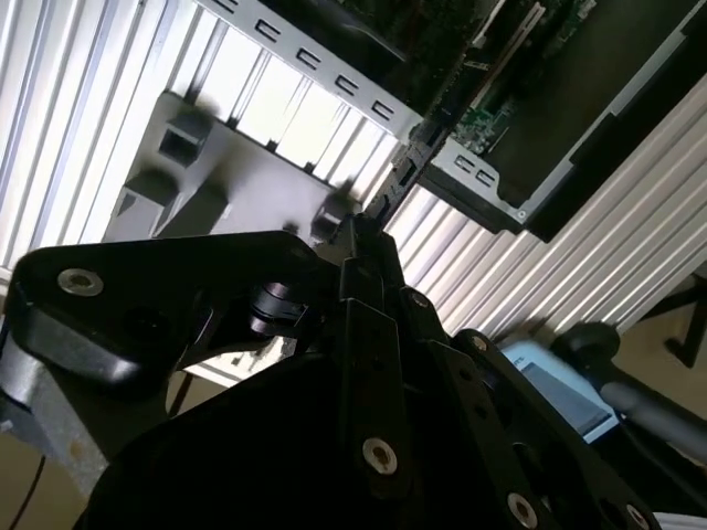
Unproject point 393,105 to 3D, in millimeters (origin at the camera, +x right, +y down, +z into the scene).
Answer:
(21, -81, 223)

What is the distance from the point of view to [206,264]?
0.291 ft

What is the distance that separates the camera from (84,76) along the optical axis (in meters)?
0.363

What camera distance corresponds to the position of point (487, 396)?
87 mm

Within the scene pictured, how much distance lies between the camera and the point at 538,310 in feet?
1.609

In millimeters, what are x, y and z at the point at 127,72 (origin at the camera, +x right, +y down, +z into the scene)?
(-188, -161, 363)

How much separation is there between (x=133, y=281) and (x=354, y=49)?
0.194 meters

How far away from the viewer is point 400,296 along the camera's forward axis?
0.124 m

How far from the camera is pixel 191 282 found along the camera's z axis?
8.3 cm

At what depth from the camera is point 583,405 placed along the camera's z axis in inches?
20.55

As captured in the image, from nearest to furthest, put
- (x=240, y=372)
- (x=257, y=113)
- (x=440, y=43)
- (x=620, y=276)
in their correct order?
1. (x=440, y=43)
2. (x=257, y=113)
3. (x=620, y=276)
4. (x=240, y=372)

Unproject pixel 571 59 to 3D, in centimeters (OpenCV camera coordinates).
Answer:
(16.5, -15.4, 32.5)

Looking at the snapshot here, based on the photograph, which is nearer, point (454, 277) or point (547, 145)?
point (547, 145)

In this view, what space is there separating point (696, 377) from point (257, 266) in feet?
7.142

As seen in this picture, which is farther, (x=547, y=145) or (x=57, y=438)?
(x=547, y=145)

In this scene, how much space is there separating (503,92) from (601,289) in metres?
0.256

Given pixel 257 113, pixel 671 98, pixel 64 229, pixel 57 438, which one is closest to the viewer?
pixel 57 438

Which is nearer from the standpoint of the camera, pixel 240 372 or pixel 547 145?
pixel 547 145

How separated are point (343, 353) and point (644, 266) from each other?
1.645 ft

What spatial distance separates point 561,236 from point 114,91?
0.443 meters

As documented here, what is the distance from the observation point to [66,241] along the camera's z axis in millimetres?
436

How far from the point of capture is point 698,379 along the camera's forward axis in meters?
1.719

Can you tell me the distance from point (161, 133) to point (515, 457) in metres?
0.356
